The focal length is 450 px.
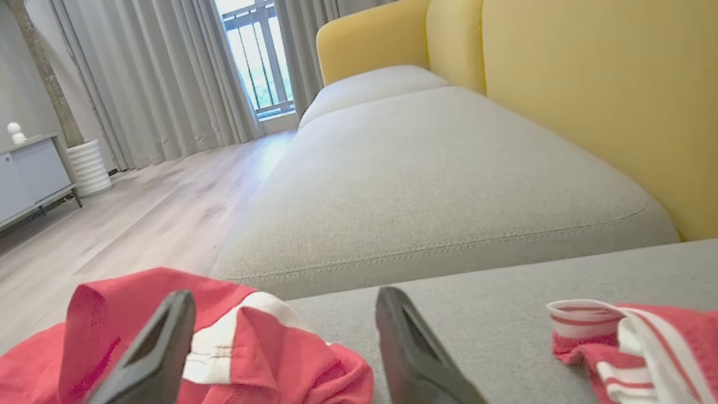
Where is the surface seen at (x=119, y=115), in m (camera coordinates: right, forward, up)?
(-2.024, 3.647, 0.755)

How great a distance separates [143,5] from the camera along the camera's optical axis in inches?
135.19

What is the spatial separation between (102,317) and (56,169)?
3011mm

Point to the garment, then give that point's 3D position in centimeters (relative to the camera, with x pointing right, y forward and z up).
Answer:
(261, 395), at (-4.3, 18.9, -8.7)

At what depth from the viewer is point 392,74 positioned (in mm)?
2195

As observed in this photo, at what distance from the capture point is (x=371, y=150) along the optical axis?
847 mm

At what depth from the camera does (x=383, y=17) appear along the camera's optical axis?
2.63 m

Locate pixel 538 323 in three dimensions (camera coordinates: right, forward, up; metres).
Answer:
(0.110, 0.292, -0.076)

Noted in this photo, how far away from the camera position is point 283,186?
78.0cm

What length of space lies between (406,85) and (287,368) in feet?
5.33

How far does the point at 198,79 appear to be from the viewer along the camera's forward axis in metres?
3.58

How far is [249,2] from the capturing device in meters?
3.62

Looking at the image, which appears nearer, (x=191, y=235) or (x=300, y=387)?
(x=300, y=387)

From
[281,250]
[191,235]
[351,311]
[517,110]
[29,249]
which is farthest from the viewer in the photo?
[29,249]

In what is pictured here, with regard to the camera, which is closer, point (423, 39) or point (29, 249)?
point (29, 249)

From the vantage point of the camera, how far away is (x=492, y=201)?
56.3 centimetres

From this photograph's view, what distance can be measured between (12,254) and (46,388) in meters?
2.51

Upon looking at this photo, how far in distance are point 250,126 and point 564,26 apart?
123.23 inches
